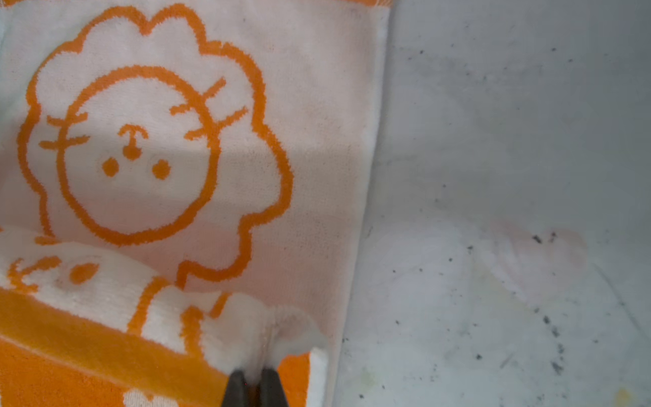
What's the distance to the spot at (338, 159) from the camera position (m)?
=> 0.166
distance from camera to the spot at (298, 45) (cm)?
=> 16.4
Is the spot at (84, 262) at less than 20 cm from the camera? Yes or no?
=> Yes
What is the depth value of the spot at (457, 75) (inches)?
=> 6.3
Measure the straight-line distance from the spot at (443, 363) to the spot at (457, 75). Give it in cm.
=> 11.8
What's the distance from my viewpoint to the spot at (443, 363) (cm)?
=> 16.8
